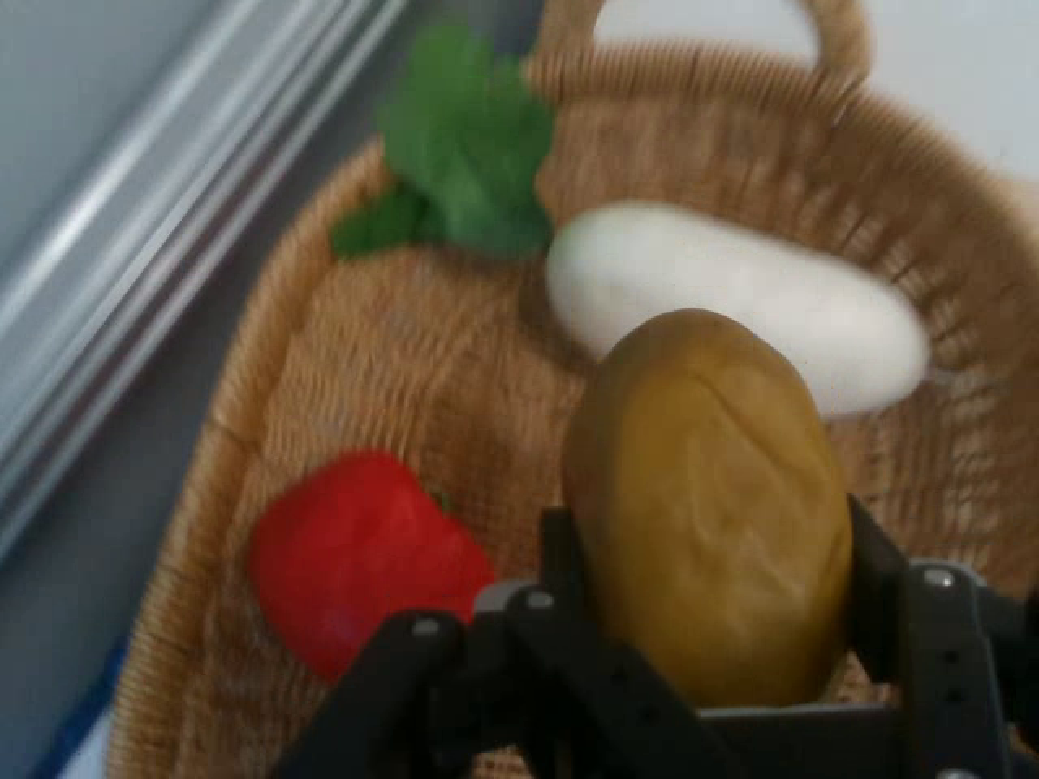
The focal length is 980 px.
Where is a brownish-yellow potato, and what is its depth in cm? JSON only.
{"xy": [705, 486], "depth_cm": 15.0}
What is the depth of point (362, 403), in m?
0.36
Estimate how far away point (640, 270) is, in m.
0.32
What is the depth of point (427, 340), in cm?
36.9
